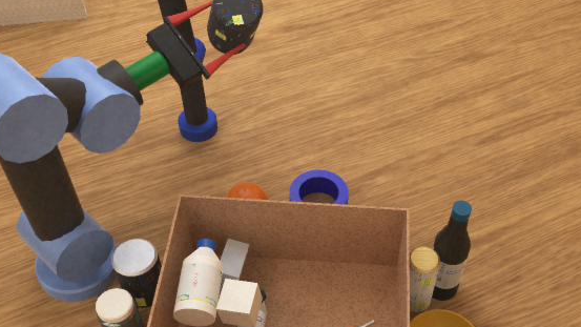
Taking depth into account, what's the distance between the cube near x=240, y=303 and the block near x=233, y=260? roughly 0.4 feet
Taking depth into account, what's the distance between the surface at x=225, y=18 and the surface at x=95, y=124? roughly 0.9 feet
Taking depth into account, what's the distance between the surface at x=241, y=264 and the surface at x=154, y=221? roughly 0.8 feet
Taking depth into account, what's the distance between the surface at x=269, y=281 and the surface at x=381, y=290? roughly 0.7 feet
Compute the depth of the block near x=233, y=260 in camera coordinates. Looks like 4.0 feet.
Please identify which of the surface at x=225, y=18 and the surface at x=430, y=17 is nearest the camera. The surface at x=225, y=18 is closer.
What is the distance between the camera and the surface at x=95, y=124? About 3.6 feet from the camera.
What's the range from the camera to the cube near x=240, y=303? The cube near x=240, y=303 sits about 3.7 feet away.
